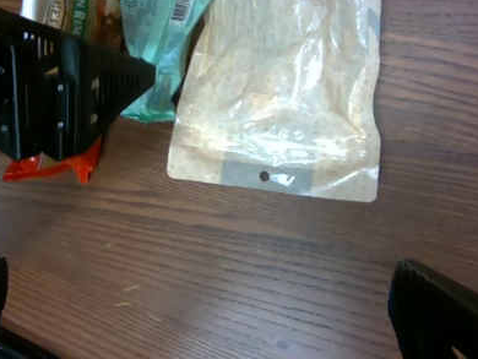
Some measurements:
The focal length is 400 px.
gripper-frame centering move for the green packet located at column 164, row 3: left 1.1 inches and up 1.4 inches
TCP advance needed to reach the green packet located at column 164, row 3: 10.7 inches
